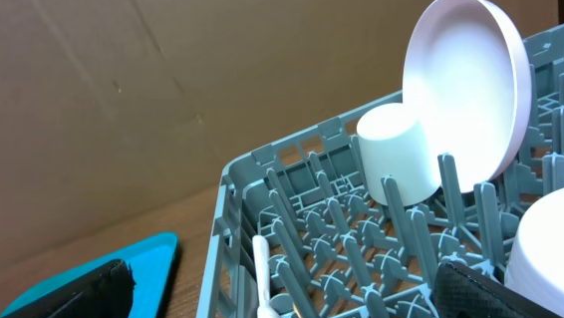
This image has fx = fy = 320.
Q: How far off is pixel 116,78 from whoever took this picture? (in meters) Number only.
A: 0.548
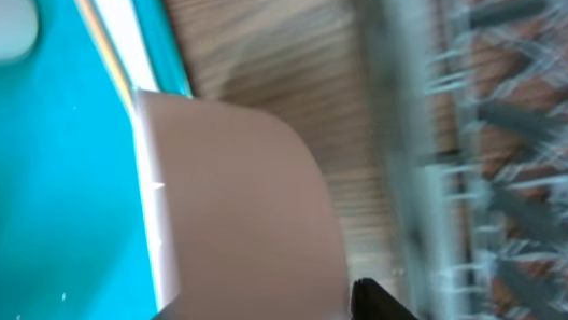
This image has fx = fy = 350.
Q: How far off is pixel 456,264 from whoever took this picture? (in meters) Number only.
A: 0.243
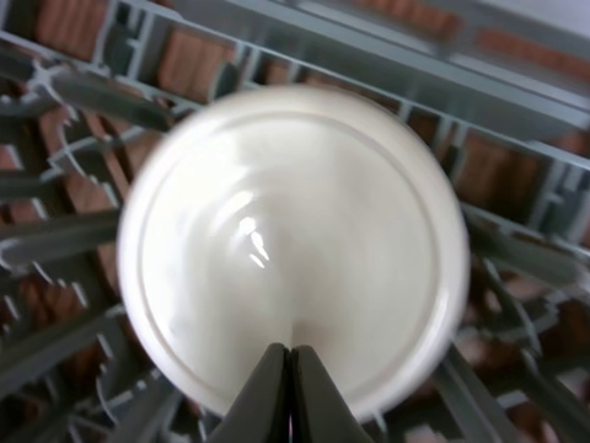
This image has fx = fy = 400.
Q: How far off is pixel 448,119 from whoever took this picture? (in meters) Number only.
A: 0.175
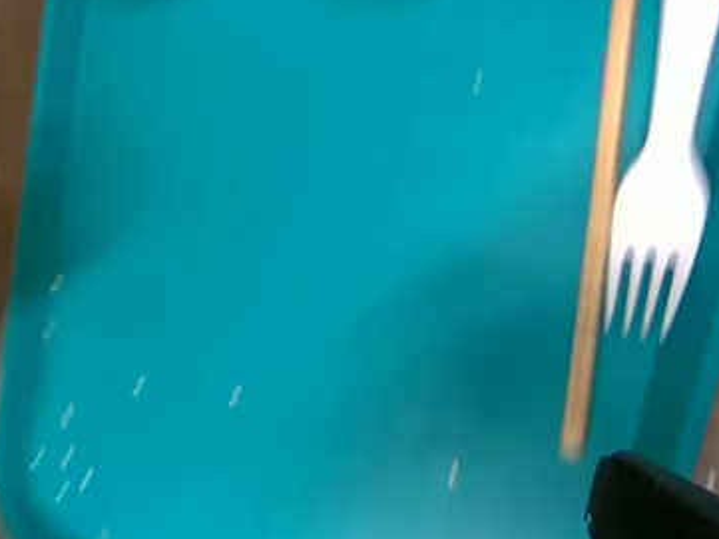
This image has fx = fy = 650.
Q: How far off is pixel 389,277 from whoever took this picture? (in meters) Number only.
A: 0.250
